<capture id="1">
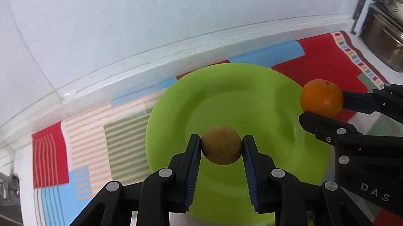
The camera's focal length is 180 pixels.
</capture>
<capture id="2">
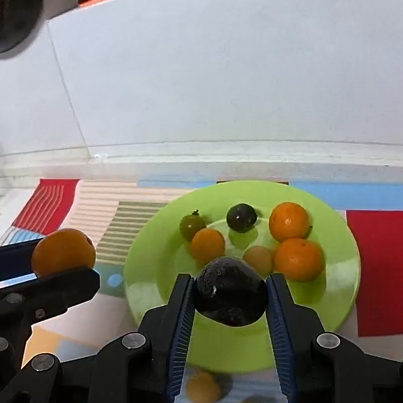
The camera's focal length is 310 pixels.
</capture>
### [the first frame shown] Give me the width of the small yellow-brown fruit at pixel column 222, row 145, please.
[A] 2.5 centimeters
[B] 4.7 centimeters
A

